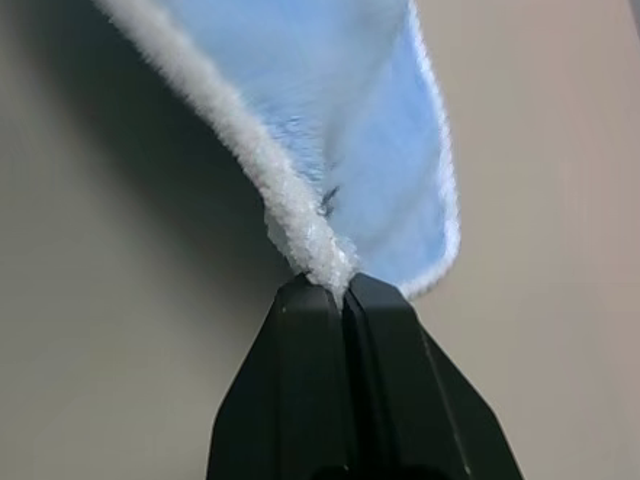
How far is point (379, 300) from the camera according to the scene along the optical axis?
3.14 inches

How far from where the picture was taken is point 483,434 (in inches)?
2.58

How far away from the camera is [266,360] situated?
7.0cm

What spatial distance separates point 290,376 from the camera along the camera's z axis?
6.6 centimetres

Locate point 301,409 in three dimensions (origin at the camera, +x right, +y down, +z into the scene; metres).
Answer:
(-0.002, 0.019, 0.063)

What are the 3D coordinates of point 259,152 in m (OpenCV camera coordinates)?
(-0.010, -0.014, 0.093)

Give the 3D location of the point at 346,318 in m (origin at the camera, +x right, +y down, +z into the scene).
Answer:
(0.003, 0.011, 0.080)

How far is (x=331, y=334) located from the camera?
0.243ft

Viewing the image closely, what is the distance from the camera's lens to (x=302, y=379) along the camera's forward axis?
0.218 feet

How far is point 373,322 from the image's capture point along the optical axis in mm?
74

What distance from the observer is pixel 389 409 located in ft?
0.21

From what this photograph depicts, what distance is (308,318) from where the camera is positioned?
76mm
